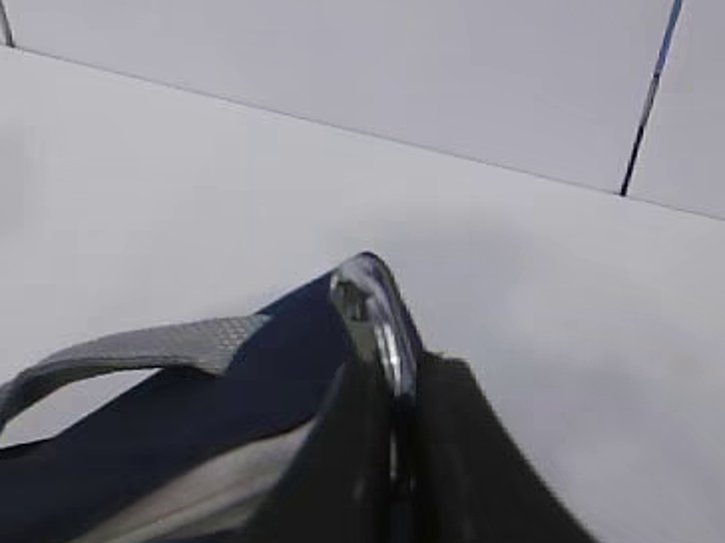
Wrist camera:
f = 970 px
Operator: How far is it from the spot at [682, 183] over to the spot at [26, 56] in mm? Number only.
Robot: 420
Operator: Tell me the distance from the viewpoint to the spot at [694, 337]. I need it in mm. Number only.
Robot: 484
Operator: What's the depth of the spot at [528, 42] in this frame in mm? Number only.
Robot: 492
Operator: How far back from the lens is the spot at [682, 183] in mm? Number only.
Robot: 524
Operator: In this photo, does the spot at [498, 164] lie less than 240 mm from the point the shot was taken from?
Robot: no
